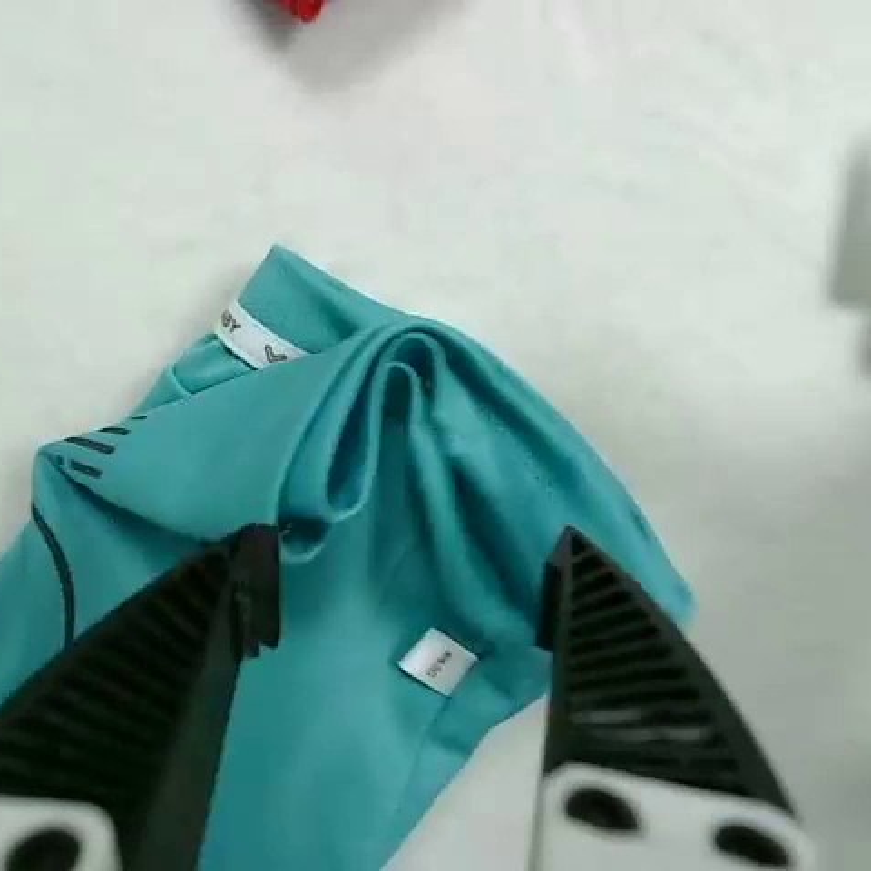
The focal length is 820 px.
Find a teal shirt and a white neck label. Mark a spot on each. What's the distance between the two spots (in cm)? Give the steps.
Teal shirt: at (331, 772), depth ~ 21.1 cm
White neck label: at (436, 661), depth ~ 22.4 cm
Difference across the image ~ 3.8 cm
Depth difference = 22.4 - 21.1 = 1.3 cm
Straight-line distance = sqrt(difference across the image**2 + depth difference**2) = sqrt(3.8**2 + 1.3**2) = 4.0 cm
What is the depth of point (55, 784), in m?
0.08
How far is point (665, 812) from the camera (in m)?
0.07
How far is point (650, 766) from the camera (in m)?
0.08
